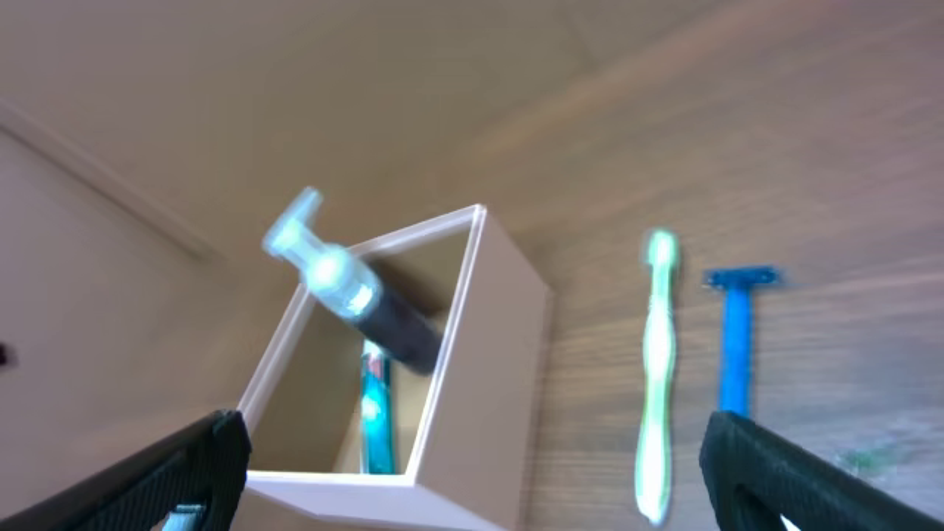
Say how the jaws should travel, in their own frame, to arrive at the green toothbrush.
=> right: 0.102 meters, down: 0.132 meters and forward: 0.124 meters
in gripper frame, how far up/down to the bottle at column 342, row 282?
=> down: 0.090 meters
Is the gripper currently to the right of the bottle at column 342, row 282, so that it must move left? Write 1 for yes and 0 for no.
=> 1
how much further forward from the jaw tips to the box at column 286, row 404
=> 0.223 meters
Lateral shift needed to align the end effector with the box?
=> left: 0.144 meters
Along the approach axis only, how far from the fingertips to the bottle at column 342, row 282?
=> 0.246 meters
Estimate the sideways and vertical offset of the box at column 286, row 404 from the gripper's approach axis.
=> left: 0.144 meters and down: 0.186 meters
